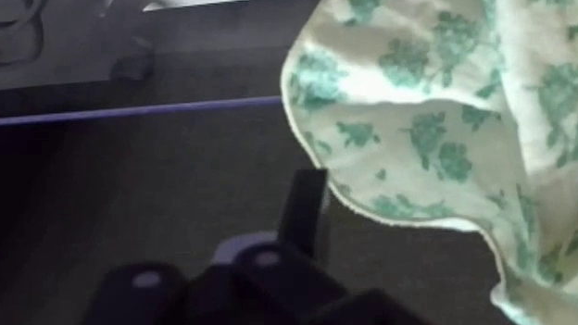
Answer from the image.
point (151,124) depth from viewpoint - 29.7 inches
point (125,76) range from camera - 31.4 inches
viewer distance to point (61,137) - 31.1 inches
